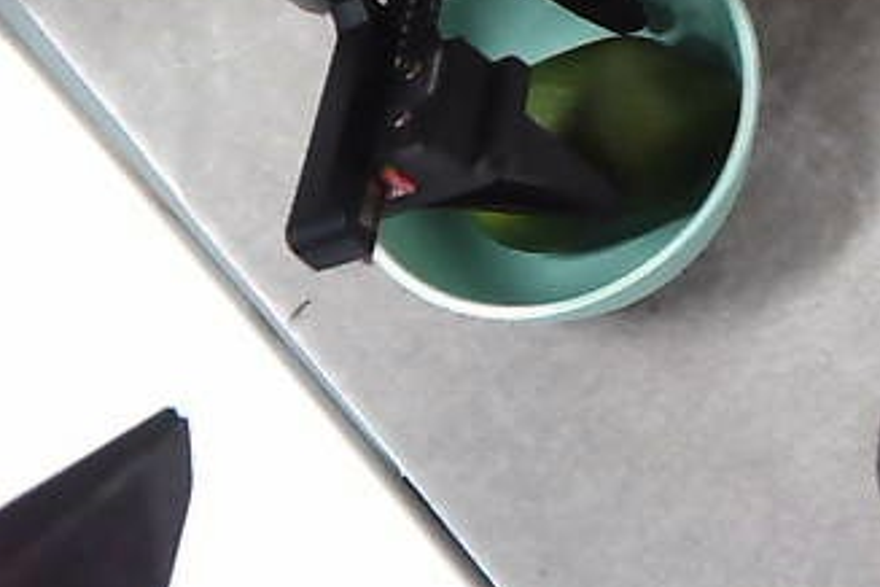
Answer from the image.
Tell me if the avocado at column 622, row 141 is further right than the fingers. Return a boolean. true
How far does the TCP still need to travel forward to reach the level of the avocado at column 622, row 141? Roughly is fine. I'd say 19cm.
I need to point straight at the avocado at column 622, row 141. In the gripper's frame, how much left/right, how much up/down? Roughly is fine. Move the gripper 2cm right and 4cm down.
